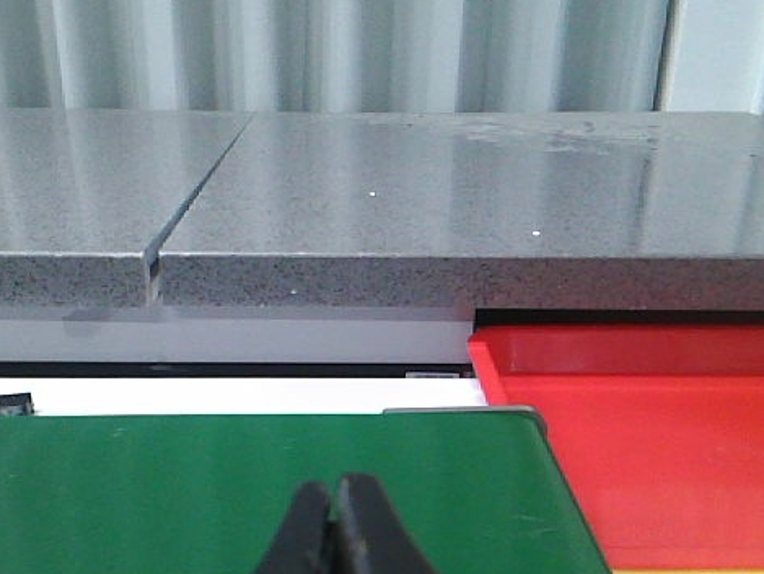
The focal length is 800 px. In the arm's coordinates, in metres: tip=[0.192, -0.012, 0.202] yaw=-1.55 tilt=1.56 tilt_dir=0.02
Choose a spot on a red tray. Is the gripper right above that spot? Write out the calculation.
Red tray: pixel (693, 439)
Spot straight below the gripper: below the picture
Offset right in the picture ~ 0.214 m
Offset up in the picture ~ 0.339 m
Picture right, in the arm's axes = (cos(yaw), sin(yaw)) = (cos(-1.55), sin(-1.55)) = (0.021, -1.000)
Picture up, in the arm's axes = (-sin(yaw), cos(yaw)) = (1.000, 0.021)
Move = offset right * picture right + offset up * picture up = 0.214 * (0.021, -1.000) + 0.339 * (1.000, 0.021) = (0.343, -0.207) m
New position = tip + move = (0.192, -0.012) + (0.343, -0.207) = (0.535, -0.219) m
Distance to move = sqrt(0.343**2 + (-0.207)**2) = 0.401 m
Lined up (within 0.02 m)? 0.401 >= 0.02, so no
